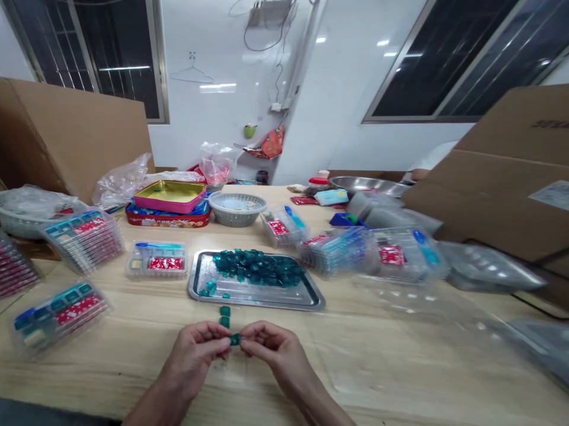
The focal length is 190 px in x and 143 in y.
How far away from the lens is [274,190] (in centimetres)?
126.8

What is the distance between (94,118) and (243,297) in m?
1.405

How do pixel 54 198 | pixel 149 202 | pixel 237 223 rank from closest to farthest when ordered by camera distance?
pixel 54 198
pixel 149 202
pixel 237 223

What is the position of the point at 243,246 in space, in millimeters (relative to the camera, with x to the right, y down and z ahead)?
(-129, 156, 655)

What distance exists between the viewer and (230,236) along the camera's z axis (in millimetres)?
698

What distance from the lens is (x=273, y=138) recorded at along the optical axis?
1794mm

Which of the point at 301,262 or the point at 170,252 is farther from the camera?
the point at 301,262

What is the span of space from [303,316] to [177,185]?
745 millimetres

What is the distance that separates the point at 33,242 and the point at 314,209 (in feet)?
3.744

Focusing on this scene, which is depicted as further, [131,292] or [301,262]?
[301,262]

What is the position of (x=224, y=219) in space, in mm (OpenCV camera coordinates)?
(-211, 33, 698)

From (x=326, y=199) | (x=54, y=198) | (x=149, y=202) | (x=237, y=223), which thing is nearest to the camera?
(x=54, y=198)

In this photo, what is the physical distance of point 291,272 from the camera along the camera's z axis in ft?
1.828

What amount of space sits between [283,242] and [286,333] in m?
0.352

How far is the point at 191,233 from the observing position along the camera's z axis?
0.653m

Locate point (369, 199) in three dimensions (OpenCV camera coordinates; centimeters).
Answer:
(31.3, -7.2, 101.5)

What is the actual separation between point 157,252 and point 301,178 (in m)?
2.007

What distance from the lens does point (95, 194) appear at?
505 millimetres

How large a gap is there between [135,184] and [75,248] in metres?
0.463

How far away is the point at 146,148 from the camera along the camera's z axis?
88.4cm

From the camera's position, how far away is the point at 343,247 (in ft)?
1.923

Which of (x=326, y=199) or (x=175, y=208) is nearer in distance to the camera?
(x=175, y=208)

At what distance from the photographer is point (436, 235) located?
937 mm
